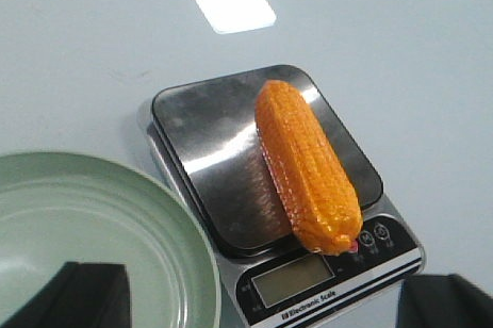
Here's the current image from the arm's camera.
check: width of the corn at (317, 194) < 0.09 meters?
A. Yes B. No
A
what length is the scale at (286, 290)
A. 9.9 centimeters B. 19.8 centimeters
B
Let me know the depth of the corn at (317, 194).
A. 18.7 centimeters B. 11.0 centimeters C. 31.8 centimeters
C
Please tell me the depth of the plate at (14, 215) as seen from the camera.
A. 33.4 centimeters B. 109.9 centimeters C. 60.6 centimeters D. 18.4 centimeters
A
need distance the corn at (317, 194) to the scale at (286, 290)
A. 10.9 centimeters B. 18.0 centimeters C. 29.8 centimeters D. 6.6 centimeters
D
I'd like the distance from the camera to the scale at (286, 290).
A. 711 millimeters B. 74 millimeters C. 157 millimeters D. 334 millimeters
D
